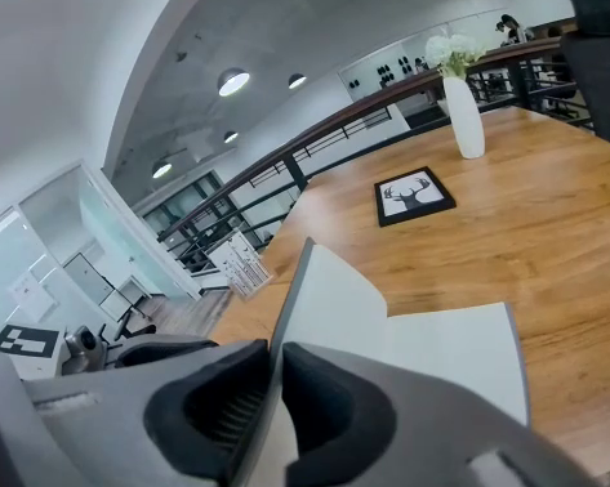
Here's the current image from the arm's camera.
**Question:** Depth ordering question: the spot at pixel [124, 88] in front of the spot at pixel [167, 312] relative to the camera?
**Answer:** Yes

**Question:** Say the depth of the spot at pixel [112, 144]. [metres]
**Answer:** 1.34

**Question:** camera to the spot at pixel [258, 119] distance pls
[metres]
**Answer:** 5.33

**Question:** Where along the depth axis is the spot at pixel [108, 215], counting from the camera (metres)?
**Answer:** 1.73

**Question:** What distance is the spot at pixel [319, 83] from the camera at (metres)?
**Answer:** 4.75

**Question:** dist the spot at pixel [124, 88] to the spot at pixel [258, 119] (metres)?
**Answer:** 5.16

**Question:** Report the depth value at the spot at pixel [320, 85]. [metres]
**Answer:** 4.80

